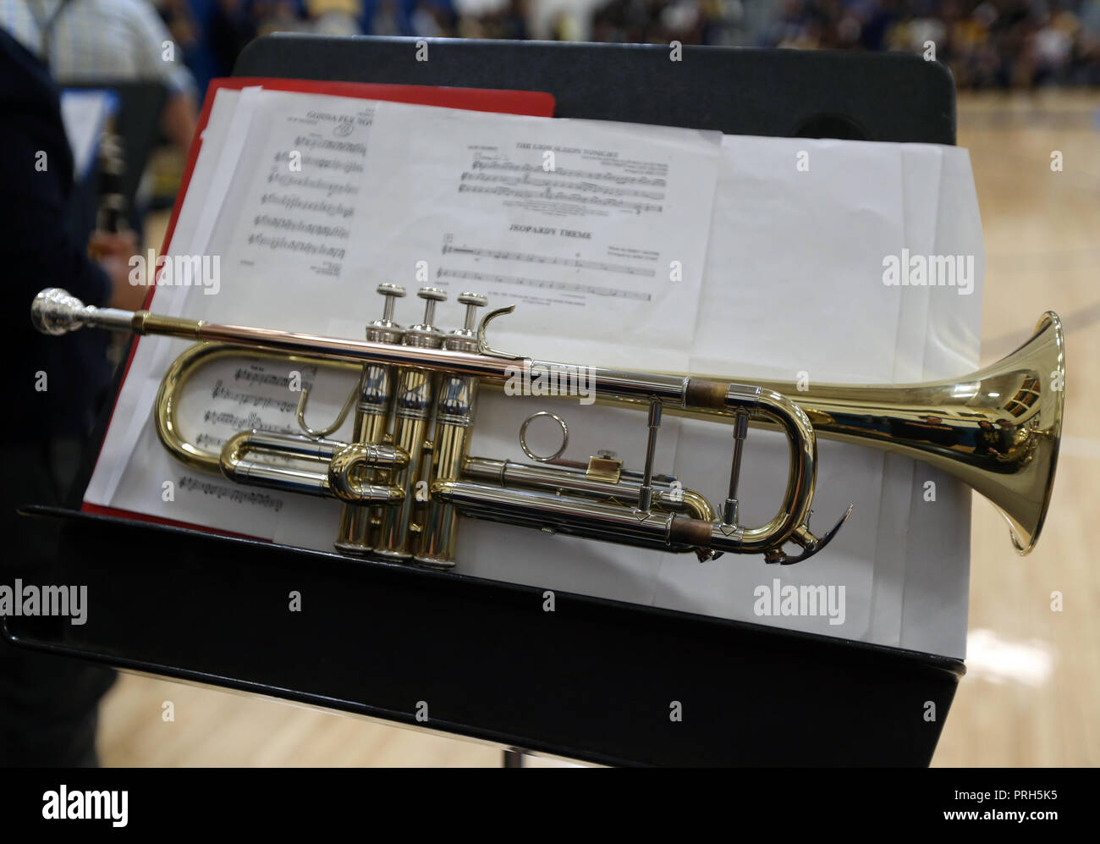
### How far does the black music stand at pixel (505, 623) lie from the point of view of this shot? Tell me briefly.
19.2 inches, roughly.

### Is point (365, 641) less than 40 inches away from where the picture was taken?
Yes.

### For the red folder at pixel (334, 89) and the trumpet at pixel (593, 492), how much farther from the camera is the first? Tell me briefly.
Close to 3.3 inches.

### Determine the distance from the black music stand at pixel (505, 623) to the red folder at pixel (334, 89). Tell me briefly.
Around 12.0 inches.

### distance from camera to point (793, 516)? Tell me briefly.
Roughly 18.4 inches from the viewpoint.

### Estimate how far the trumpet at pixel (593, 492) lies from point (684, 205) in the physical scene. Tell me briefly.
Straight line: 6.0 inches.

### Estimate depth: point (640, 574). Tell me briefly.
It's roughly 20.0 inches from the lens.

